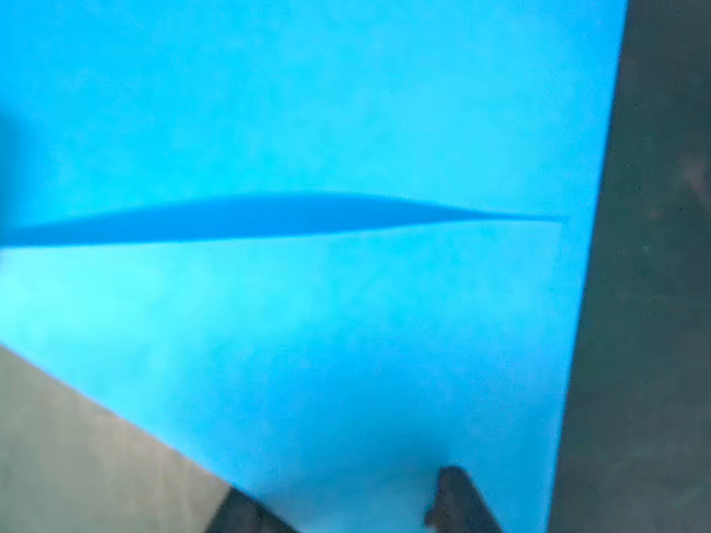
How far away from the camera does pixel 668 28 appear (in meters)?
0.09

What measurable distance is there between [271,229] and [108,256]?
2.7cm

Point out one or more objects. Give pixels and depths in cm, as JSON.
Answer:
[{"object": "paper", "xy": [279, 54], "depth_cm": 8.1}]

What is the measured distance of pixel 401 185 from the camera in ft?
0.29

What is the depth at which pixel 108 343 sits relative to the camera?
0.09m

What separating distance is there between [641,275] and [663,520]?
0.140ft

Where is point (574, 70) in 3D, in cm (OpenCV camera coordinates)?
(3.7, -3.1, 8.7)

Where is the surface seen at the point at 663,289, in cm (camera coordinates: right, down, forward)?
(5.5, 0.3, 9.6)

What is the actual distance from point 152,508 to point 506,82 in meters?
0.10

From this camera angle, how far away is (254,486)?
0.10m

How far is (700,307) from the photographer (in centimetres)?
9.6

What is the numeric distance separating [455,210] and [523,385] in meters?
0.03

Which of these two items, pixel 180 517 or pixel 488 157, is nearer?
pixel 488 157

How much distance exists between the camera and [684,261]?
0.311 ft

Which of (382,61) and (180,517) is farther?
(180,517)

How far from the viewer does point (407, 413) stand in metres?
0.10

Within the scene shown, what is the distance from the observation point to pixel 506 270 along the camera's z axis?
9.3 cm
